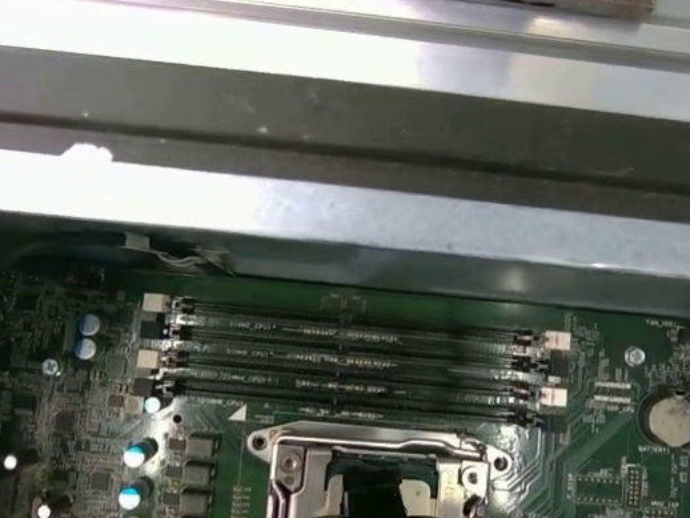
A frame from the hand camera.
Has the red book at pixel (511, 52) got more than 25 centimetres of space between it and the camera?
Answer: There isn't a red book in this view.
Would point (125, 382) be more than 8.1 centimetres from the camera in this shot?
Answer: Yes.
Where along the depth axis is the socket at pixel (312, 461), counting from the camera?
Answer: About 19.2 centimetres.
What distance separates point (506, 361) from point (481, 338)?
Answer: About 1.3 centimetres.
